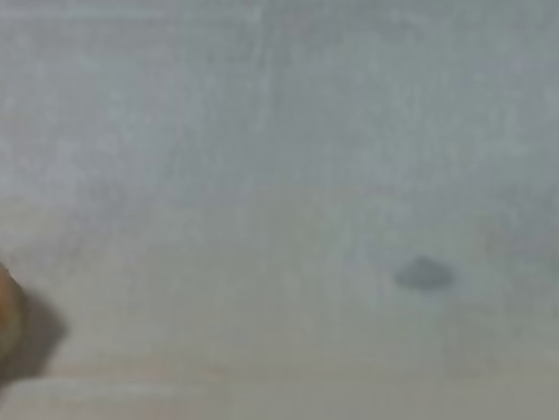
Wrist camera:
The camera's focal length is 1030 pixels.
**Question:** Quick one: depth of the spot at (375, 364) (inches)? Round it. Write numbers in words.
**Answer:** Seventeen inches.

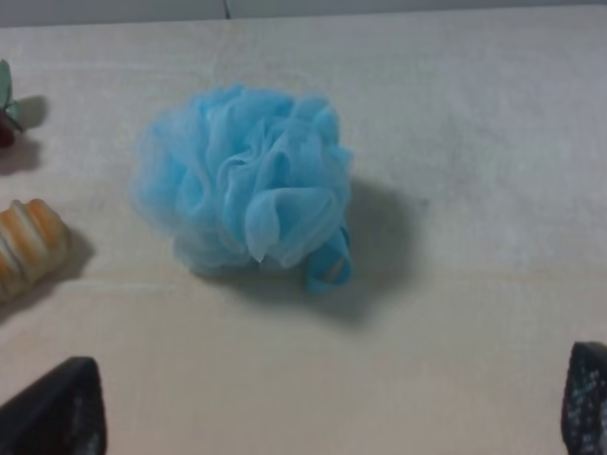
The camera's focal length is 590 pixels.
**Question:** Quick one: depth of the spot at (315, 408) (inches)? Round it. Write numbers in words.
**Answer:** Fourteen inches.

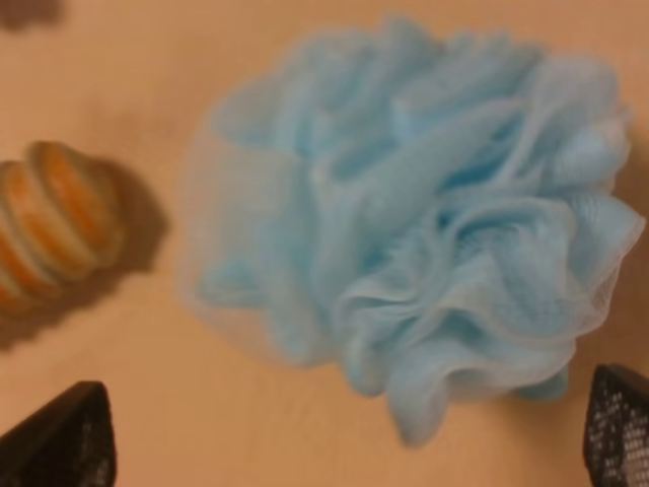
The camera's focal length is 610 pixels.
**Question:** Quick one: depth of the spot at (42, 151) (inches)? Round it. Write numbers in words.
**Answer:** Eleven inches.

